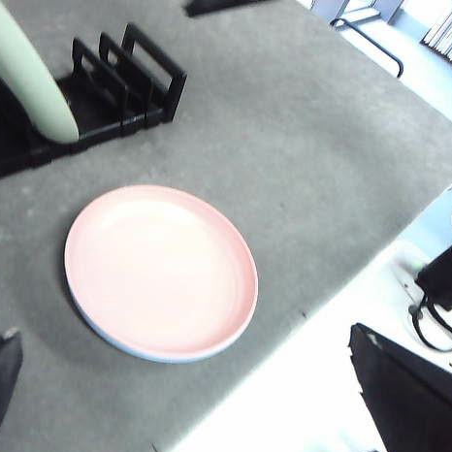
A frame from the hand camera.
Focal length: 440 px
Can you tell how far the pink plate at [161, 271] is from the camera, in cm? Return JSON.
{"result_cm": 47.4}
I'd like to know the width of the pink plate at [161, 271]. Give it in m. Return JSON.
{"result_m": 0.202}
